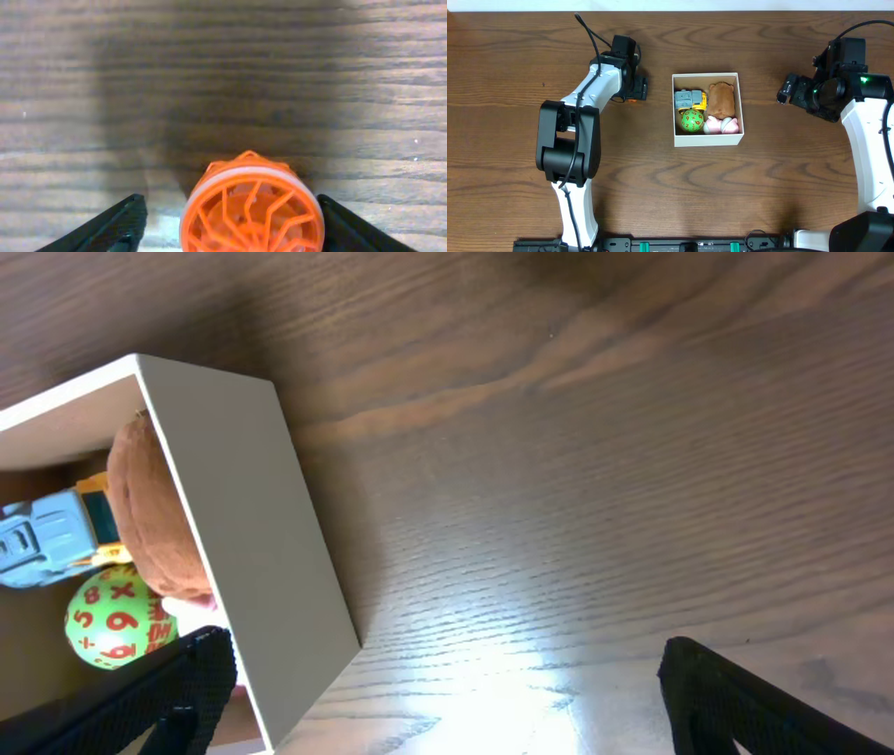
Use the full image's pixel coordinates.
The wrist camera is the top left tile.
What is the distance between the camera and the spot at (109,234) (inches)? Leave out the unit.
3
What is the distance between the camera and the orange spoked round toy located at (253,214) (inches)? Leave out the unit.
3
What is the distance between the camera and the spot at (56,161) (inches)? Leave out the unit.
4
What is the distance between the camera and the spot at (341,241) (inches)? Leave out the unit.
3
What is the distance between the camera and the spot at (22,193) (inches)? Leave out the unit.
4
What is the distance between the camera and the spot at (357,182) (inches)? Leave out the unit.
4
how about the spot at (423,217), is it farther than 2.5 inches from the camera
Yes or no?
Yes.
